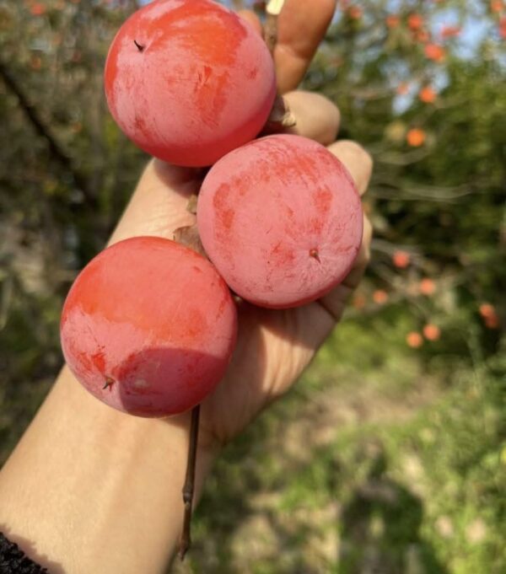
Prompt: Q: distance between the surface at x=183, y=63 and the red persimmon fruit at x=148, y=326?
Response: around 10.2 cm

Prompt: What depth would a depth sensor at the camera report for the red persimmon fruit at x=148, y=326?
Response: around 30.6 cm

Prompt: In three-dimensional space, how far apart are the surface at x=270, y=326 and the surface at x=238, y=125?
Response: around 13.0 cm

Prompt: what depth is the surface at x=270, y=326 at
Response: around 42.7 cm

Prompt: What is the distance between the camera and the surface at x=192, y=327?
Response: around 31.0 cm

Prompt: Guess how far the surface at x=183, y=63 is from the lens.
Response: around 31.8 cm

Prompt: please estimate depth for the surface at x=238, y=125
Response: around 33.0 cm

